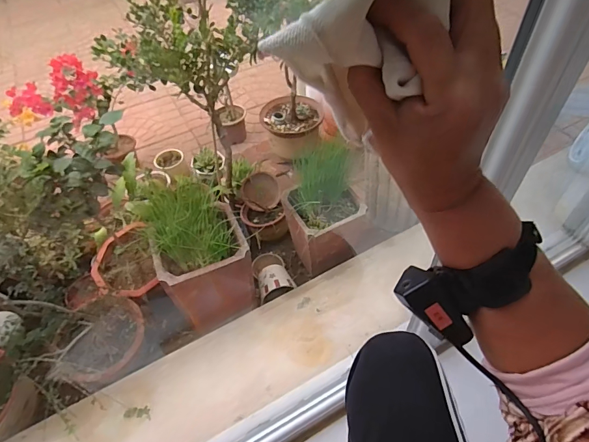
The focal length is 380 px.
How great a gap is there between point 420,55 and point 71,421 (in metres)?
1.07

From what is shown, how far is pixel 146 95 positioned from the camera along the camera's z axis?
213.5 cm

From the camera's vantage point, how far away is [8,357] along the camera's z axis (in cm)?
96.1

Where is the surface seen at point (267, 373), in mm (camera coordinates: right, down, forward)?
(-73, 427, 1072)

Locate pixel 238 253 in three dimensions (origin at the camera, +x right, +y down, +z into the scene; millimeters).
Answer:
(-152, 90, 1060)

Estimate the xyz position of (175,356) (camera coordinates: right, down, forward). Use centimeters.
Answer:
(-33.8, 38.6, 111.0)

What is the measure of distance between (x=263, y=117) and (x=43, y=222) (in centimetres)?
93.2

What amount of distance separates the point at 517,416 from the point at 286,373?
2.678ft

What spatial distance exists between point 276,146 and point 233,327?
2.770ft

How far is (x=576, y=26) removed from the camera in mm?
316

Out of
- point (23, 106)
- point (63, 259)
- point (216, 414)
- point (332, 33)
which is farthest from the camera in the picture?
point (23, 106)

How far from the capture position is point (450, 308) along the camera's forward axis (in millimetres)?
294

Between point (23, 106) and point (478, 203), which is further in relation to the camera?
point (23, 106)

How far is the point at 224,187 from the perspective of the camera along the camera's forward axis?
146.9 cm

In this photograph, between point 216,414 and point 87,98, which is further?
point 87,98

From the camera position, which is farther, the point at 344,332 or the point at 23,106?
the point at 23,106

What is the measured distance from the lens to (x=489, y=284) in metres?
0.28

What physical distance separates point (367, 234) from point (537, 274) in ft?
3.24

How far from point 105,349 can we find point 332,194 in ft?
2.68

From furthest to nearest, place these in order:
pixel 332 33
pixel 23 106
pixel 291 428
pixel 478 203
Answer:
pixel 23 106 > pixel 291 428 > pixel 478 203 > pixel 332 33

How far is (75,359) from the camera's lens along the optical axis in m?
1.17

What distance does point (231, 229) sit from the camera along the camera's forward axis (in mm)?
1100

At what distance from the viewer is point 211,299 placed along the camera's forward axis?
3.398ft
